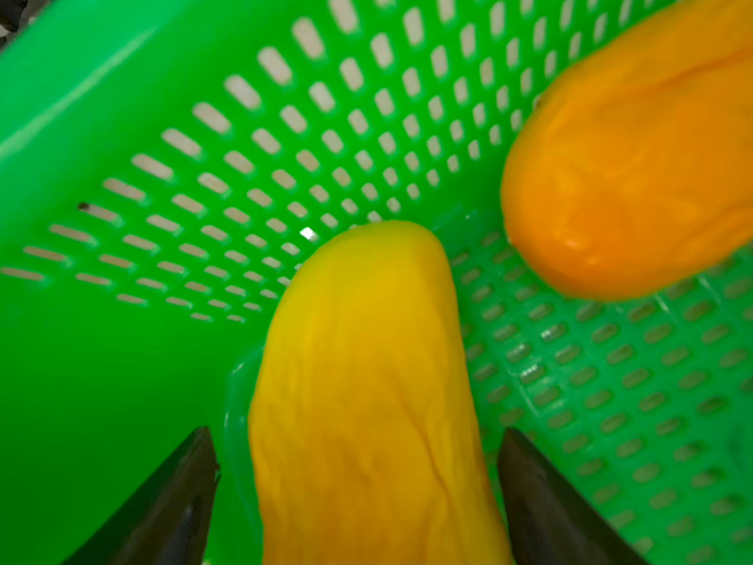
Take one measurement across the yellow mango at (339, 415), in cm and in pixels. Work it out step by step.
Real size: about 5.4 cm
Opposite edges: (248, 424), (473, 403)
Apparent size = sqrt((473 - 248)^2 + (424 - 403)^2) = 226 px
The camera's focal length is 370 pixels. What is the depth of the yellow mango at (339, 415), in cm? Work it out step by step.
Depth = focal length * real size / apparent size = 370 * 5.4 / 226 = 8.8 cm
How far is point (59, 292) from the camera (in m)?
0.08
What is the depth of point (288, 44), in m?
0.07
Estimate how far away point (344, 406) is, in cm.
8.0
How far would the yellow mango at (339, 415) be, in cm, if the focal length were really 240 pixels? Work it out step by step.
Depth = focal length * real size / apparent size = 240 * 5.4 / 226 = 5.7 cm
